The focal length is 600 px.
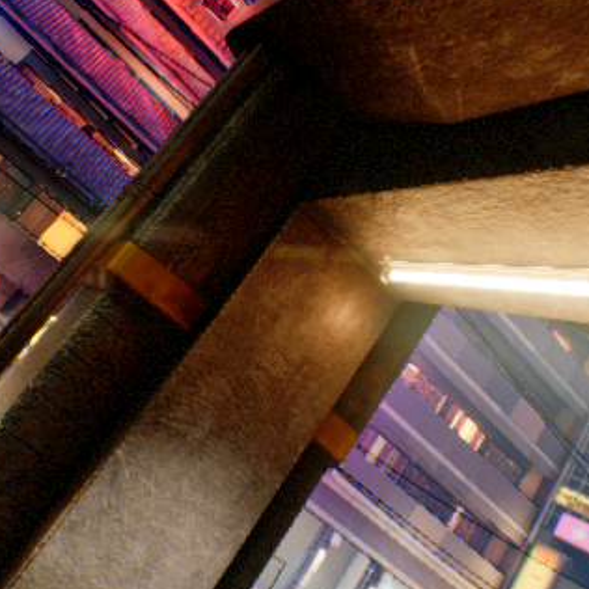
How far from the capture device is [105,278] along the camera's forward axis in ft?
17.6

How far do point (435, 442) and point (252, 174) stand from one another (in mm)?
20897

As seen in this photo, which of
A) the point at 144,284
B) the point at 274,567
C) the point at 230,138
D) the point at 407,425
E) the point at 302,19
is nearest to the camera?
the point at 302,19

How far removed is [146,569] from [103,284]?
8.05ft

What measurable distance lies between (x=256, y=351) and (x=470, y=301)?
1.92 metres

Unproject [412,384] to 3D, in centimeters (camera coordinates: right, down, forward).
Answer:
(483, 367, 2598)

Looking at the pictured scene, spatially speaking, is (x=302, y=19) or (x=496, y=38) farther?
(x=302, y=19)

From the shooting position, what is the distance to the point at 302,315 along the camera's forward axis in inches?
223

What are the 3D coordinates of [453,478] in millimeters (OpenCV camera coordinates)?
(6203, 7179, 25148)

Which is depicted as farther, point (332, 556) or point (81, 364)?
point (332, 556)

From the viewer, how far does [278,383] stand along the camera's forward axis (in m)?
5.59

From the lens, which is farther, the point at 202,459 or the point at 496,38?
the point at 202,459

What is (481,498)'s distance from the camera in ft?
85.3

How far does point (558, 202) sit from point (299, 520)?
2969 cm

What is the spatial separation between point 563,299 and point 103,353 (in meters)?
3.68

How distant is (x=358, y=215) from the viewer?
5.19 metres

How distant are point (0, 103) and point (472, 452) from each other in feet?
70.9

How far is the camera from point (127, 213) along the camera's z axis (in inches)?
215

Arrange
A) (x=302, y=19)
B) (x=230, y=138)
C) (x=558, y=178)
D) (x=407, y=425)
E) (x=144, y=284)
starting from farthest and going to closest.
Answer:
(x=407, y=425), (x=230, y=138), (x=144, y=284), (x=302, y=19), (x=558, y=178)

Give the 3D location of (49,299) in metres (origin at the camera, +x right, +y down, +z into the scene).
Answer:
(-2.21, 0.03, 5.19)

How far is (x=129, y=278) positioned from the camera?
521 cm

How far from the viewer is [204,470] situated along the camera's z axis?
5289 millimetres

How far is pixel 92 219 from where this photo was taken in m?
17.8
